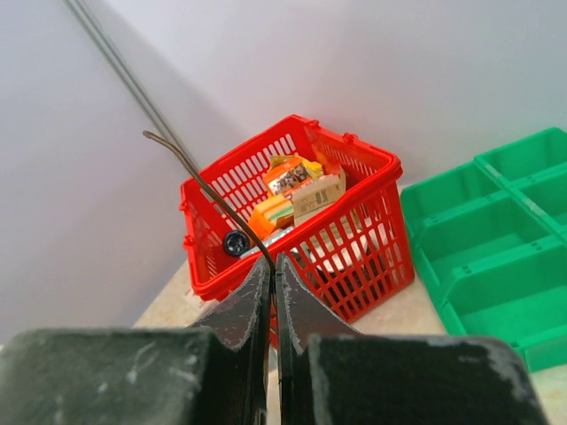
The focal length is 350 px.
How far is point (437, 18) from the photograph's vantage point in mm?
584

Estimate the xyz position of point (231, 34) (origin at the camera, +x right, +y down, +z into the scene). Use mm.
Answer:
(-116, -406, 772)

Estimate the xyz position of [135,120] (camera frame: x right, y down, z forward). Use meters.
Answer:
(-0.429, -0.275, 1.004)

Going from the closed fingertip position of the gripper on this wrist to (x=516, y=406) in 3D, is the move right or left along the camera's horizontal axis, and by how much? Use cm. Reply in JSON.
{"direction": "right", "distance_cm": 2.4}

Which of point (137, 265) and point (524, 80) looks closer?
point (524, 80)

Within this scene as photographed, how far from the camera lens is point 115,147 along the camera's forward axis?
0.952 m

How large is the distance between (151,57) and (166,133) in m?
0.224

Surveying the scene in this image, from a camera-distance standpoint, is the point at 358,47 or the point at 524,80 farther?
the point at 358,47

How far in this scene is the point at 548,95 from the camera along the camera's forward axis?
0.587m

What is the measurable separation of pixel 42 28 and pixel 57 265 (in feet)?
1.871

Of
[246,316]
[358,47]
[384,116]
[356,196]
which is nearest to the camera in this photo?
[246,316]

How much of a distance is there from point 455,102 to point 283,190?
398mm

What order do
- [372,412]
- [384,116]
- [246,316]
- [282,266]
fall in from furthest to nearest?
1. [384,116]
2. [282,266]
3. [246,316]
4. [372,412]

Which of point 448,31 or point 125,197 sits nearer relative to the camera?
point 448,31

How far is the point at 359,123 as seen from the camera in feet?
2.561

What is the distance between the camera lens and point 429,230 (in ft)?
1.846

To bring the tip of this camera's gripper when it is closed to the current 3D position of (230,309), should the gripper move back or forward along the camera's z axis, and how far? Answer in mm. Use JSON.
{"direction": "back", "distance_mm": 61}

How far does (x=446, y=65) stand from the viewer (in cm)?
62.6

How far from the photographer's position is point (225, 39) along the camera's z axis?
2.583ft

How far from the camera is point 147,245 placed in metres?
1.007

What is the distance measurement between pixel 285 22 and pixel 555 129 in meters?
0.541

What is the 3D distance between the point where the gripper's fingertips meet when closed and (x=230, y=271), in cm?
28.7

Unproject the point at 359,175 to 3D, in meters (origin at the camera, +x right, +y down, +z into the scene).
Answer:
(0.128, -0.067, 0.586)

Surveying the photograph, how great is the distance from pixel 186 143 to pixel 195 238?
598 mm

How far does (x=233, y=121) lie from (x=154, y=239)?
16.40 inches

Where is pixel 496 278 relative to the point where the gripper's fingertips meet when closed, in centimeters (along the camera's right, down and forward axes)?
(28.7, 6.4, 30.7)

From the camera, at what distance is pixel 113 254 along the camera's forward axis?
92.8cm
